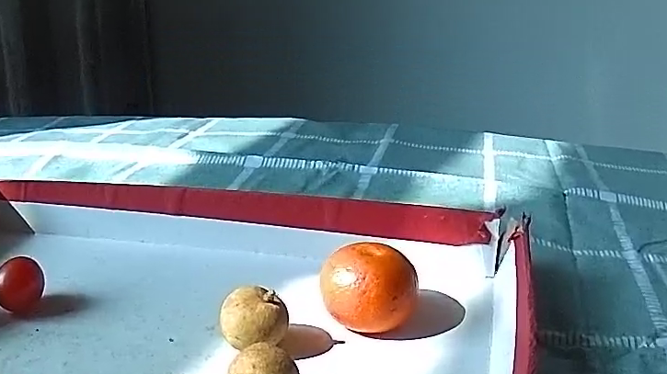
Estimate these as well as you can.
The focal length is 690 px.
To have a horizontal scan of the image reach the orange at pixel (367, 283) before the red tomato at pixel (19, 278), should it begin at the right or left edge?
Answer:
Right.
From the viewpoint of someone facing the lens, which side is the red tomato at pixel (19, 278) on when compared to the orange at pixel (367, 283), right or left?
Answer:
Right.
